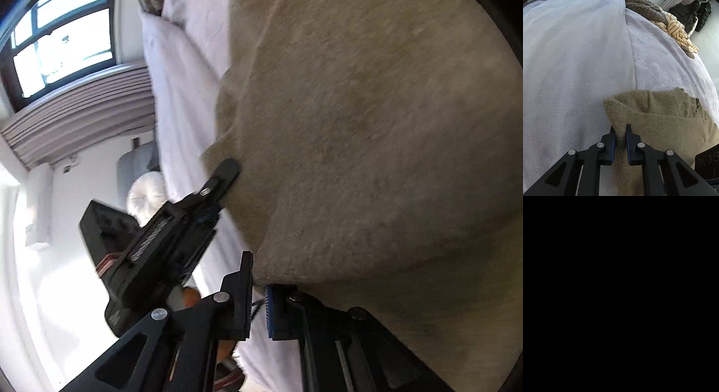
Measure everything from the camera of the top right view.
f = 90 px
[request] As seen in the photo, which lies farther from the camera: the olive-brown knit sweater at (662, 123) or the point at (568, 91)?
[reply] the olive-brown knit sweater at (662, 123)
[request] What depth would a depth sensor at the camera report for the point at (562, 51)? Round it.
[reply] about 13 cm
[request] Distance of the lavender bed cover at (560, 75) from the lens? Round it.
[reply] about 12 cm
[request] Say how much deeper the point at (605, 169) sits than the point at (562, 142). Round it.
[reply] about 2 cm
[request] What depth does the camera see the point at (646, 150) at? Round it.
[reply] about 7 cm
[request] Guess how far the point at (576, 94) is from the lens. Round it.
[reply] about 12 cm
